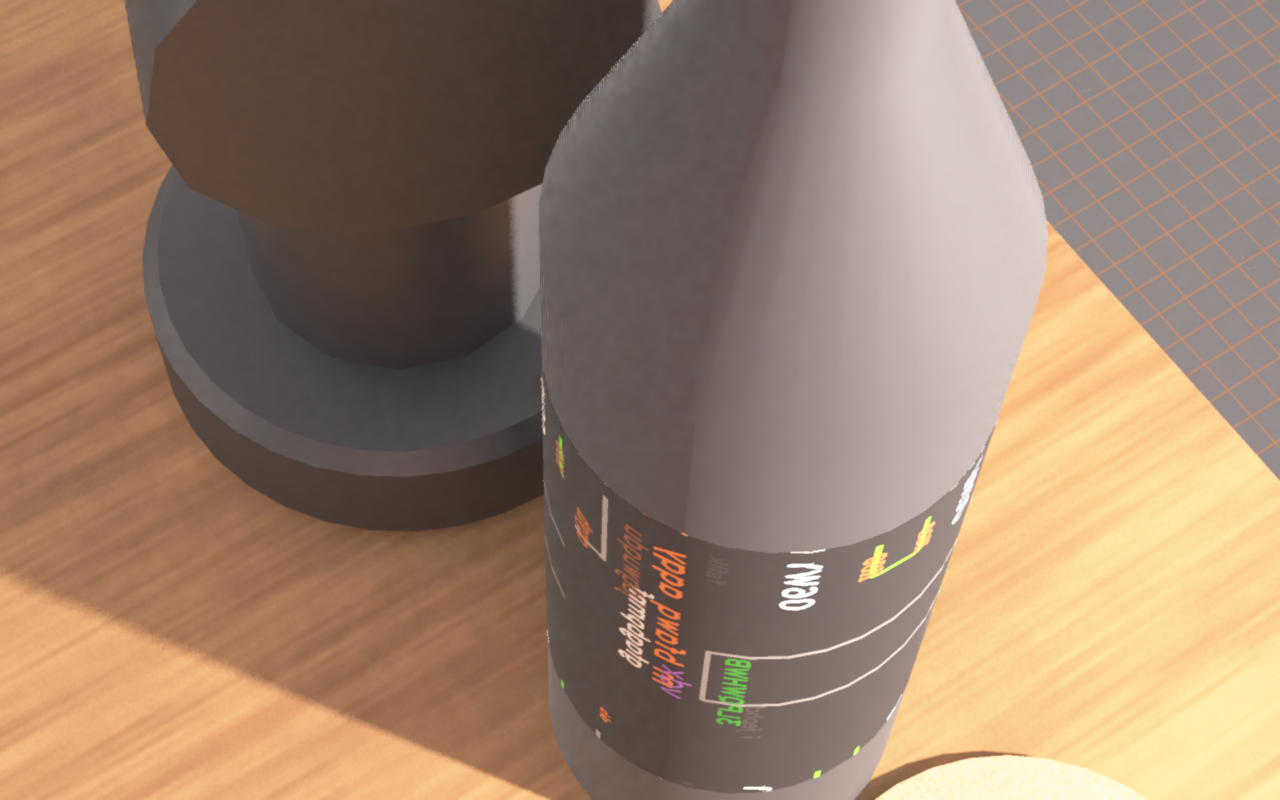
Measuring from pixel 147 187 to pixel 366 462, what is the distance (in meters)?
0.116

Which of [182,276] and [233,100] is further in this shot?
[182,276]

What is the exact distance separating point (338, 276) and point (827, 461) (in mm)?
172

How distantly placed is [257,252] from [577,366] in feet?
0.558

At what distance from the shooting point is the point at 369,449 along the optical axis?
49.0cm

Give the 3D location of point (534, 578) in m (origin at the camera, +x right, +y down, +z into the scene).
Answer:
(-0.024, 0.040, 0.515)

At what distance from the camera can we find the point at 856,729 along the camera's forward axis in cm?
43.9

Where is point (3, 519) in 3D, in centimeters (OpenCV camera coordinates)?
(-14.4, 2.7, 51.8)

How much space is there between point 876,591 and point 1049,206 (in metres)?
1.310

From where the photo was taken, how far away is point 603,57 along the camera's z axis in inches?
15.59

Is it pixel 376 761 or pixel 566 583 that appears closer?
pixel 566 583

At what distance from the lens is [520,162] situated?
41.7cm

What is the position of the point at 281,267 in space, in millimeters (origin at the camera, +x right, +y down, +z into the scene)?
(-75, -28, 480)

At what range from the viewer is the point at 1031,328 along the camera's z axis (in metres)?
0.550

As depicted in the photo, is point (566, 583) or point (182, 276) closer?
point (566, 583)

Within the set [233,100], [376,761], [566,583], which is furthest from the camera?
[376,761]

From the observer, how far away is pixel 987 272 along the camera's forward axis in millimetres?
319

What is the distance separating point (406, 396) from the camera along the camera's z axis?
49.6 cm

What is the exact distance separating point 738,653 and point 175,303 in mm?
180

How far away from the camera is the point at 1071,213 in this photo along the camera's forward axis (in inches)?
64.85

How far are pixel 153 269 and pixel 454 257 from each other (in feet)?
0.277

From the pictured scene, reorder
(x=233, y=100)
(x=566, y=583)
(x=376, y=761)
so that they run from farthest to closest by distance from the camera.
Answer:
1. (x=376, y=761)
2. (x=566, y=583)
3. (x=233, y=100)

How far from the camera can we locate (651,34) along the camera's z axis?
0.314m
